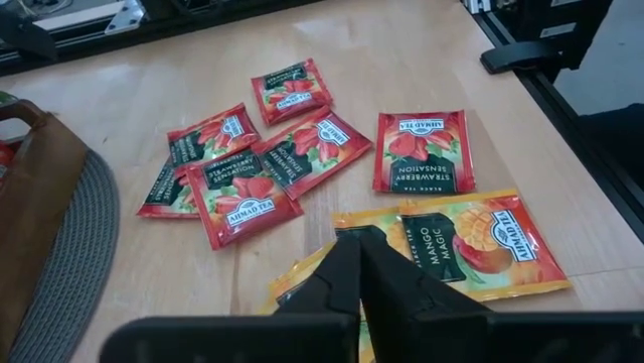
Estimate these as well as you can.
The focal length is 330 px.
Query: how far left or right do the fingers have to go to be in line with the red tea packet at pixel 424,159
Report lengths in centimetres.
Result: 5.8 to the right
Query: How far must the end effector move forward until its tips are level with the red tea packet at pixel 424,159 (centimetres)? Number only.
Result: 12.2
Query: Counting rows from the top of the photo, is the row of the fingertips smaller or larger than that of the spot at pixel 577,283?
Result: smaller
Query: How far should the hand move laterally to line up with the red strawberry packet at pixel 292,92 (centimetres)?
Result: 4.1 to the left
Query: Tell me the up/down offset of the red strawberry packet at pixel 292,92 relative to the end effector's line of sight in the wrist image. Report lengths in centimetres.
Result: 3.3 up
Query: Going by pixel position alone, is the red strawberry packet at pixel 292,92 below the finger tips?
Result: no
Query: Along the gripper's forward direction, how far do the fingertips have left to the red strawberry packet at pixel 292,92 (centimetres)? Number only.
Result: 21.3
